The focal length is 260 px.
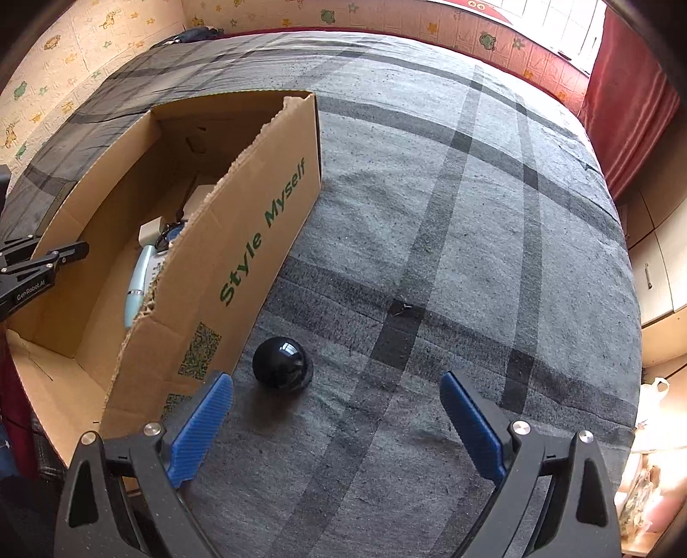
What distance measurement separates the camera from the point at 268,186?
15.5cm

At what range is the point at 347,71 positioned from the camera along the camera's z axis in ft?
1.301

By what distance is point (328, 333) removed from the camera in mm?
204

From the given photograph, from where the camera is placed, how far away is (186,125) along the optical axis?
0.694ft

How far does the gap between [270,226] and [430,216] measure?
15.8cm

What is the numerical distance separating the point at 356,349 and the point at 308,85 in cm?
46.8

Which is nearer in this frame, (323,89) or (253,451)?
(253,451)

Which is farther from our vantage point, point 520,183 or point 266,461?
point 520,183

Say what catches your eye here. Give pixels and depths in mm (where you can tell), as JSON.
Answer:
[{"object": "glossy black ball", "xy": [281, 363], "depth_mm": 162}, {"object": "open cardboard box", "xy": [241, 275], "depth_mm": 161}, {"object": "red curtain", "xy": [631, 99]}, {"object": "mint-green bottle", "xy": [136, 279], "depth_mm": 196}]

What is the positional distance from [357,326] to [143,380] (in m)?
0.154

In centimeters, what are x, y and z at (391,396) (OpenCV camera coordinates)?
(3.9, 7.3, 18.4)

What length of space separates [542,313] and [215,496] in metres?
0.336

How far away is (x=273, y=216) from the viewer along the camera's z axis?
177 millimetres

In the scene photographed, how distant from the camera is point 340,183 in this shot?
0.859ft

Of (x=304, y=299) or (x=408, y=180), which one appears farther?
(x=408, y=180)

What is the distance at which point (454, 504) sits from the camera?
0.145m

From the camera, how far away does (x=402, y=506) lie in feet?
0.486

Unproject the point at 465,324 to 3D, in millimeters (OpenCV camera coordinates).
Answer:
(106, 22, 203)
